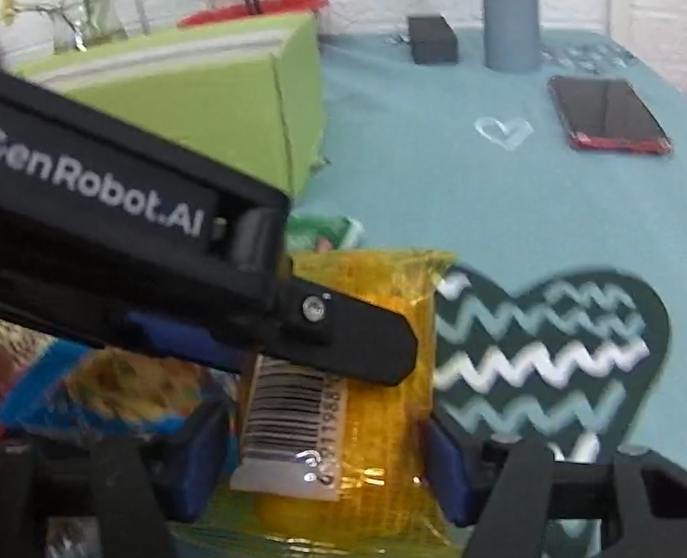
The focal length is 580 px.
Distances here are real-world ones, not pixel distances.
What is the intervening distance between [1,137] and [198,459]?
6.5 centimetres

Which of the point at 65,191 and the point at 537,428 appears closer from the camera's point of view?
the point at 65,191

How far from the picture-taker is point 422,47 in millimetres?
579

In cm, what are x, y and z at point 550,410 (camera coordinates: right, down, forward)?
(7.5, 4.8, 19.8)

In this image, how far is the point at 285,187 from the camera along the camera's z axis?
1.101 ft

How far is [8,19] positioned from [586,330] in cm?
80.6

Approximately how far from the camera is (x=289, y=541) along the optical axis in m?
0.124

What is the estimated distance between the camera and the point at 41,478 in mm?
80

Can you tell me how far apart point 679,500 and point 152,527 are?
0.077 meters

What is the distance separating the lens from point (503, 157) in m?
0.371

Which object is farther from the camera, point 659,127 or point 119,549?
point 659,127

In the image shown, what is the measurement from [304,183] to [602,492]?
0.995ft

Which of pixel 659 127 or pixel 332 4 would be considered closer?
pixel 659 127

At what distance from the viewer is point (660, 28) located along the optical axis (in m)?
0.679

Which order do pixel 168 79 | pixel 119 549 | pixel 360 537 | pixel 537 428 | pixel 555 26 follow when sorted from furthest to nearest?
pixel 555 26
pixel 168 79
pixel 537 428
pixel 360 537
pixel 119 549

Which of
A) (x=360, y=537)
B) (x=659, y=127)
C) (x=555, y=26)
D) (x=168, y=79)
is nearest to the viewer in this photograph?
(x=360, y=537)

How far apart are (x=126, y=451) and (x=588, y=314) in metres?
0.207

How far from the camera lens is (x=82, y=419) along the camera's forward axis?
0.617 feet

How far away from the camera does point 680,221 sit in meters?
0.288

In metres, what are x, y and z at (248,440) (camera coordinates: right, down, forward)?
(-0.021, 0.037, 0.128)

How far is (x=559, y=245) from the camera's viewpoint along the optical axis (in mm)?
281

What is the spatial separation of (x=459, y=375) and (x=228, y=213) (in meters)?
0.154

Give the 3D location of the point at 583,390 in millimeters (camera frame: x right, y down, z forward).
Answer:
(90, 42, 203)
